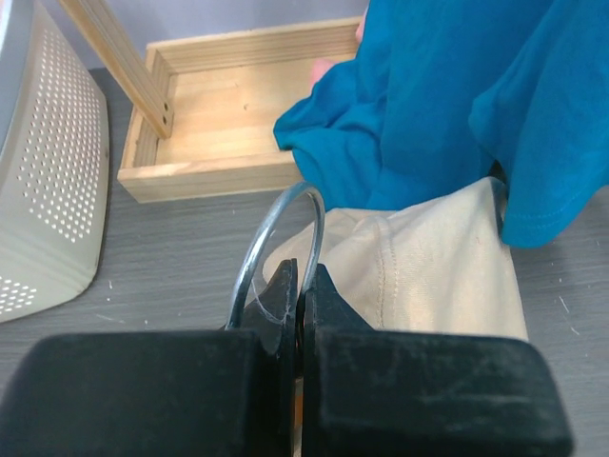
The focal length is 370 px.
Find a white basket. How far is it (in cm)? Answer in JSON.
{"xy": [53, 135], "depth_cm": 37.5}
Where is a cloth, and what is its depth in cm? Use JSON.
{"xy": [387, 111], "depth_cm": 31.2}
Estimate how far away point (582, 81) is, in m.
0.136
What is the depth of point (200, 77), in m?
0.553
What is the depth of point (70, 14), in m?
0.332
